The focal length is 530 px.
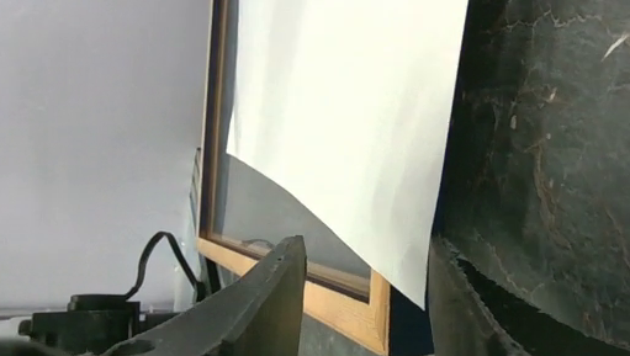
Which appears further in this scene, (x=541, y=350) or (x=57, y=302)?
(x=57, y=302)

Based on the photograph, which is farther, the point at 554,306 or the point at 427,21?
the point at 427,21

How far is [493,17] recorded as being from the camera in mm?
158

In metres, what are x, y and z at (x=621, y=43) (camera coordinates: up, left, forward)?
(0.030, -0.069, 0.114)

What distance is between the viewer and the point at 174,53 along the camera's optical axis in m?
0.68

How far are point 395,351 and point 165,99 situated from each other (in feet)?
1.98

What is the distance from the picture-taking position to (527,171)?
14.0 centimetres

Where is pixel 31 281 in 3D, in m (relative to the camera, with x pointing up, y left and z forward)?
(-0.146, 0.396, 0.790)

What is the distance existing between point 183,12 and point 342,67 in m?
0.45

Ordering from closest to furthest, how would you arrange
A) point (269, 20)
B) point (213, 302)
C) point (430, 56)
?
1. point (213, 302)
2. point (430, 56)
3. point (269, 20)

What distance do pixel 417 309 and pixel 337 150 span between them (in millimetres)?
109

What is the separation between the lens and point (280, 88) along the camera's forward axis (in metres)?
0.35

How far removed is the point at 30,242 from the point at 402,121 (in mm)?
704

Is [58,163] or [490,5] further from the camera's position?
[58,163]

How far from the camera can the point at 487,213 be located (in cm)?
15.5

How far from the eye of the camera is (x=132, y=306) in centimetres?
48.2

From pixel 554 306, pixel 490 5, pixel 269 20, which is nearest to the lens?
pixel 554 306

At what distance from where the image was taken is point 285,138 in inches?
13.61

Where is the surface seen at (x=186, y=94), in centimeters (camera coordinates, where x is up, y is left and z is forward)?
(10.8, 16.3, 71.2)

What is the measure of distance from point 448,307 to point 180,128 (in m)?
0.67

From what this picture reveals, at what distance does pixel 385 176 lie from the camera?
0.695ft

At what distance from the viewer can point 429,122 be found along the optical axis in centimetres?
18.1

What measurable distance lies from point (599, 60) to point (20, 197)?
2.475 feet
